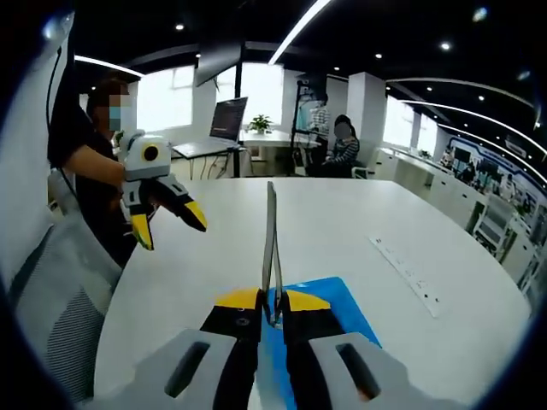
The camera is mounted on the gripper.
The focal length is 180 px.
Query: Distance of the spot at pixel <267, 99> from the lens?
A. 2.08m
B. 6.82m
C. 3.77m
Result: C
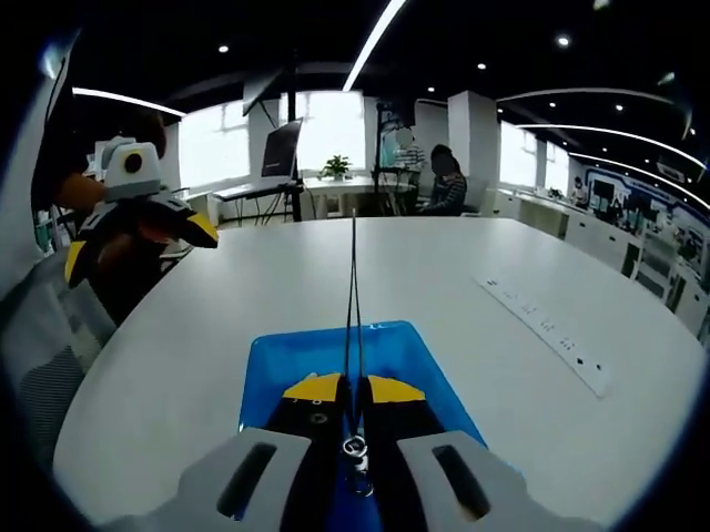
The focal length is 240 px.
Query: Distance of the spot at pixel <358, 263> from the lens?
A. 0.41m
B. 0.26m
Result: A
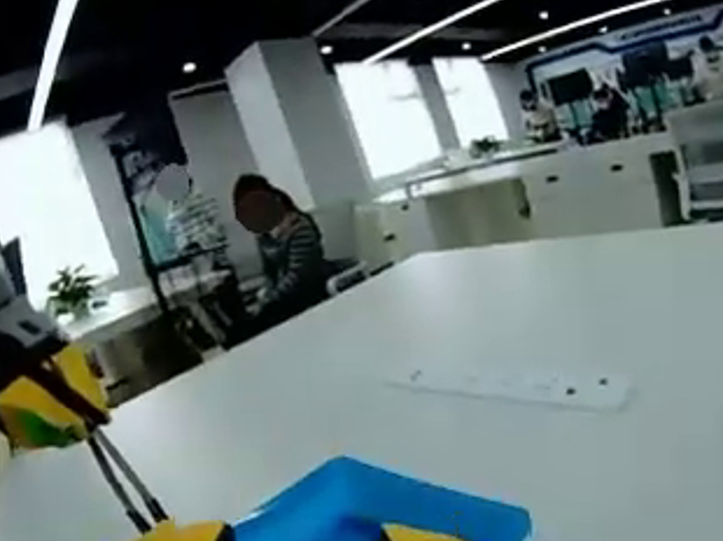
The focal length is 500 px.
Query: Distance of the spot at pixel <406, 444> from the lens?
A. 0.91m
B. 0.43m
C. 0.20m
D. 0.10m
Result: B
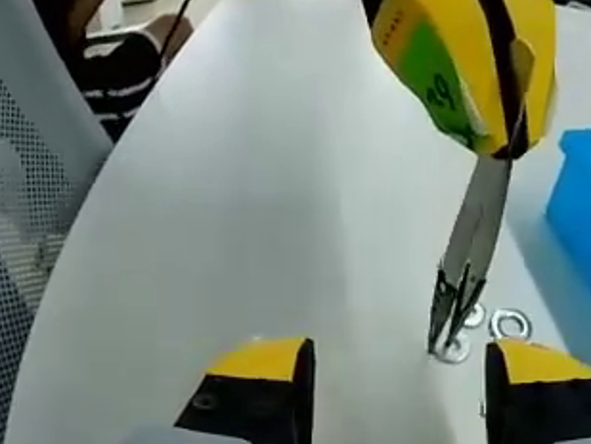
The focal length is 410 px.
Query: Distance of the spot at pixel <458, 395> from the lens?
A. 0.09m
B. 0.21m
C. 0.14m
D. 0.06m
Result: C
